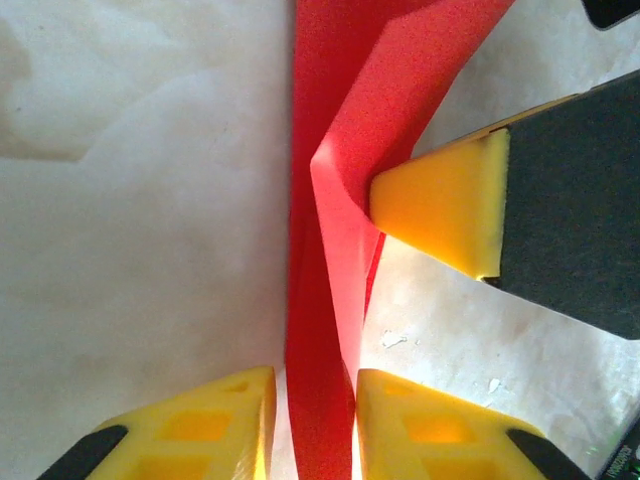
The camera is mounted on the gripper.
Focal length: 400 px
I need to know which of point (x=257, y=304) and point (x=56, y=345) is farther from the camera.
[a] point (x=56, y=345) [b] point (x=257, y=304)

b

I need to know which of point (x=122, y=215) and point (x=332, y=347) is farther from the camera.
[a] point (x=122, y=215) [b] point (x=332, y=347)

b

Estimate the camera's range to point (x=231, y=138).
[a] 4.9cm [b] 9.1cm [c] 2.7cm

b

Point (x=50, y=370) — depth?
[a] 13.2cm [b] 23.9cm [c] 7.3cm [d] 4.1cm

c

